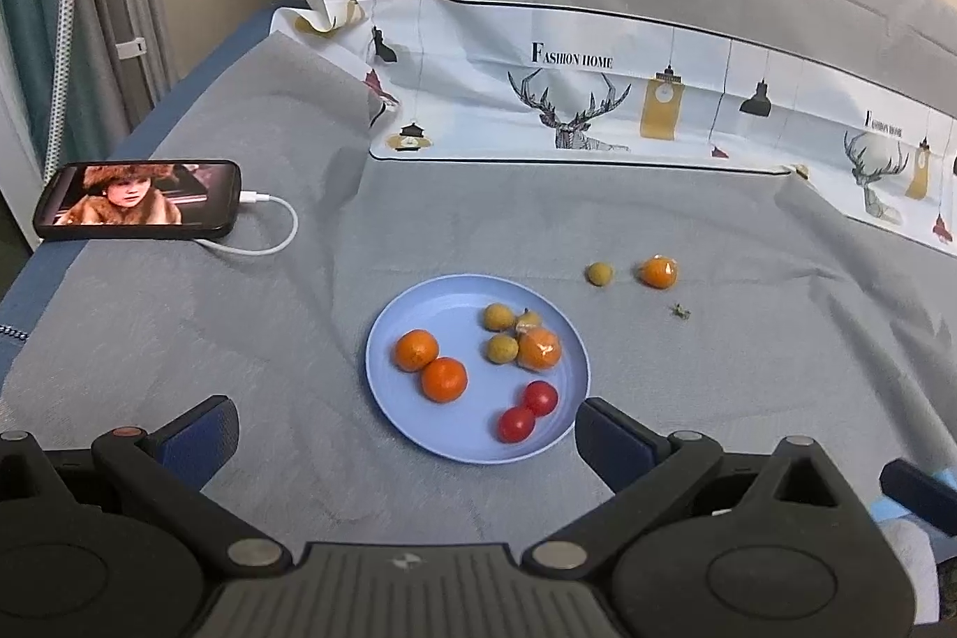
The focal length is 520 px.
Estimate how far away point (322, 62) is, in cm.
50.2
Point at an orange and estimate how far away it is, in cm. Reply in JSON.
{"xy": [418, 346], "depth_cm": 43.5}
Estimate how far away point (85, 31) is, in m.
0.680
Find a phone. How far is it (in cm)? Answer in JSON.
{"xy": [135, 198], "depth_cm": 34.3}
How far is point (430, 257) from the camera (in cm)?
55.2
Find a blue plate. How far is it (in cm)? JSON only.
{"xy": [445, 305], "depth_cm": 49.7}
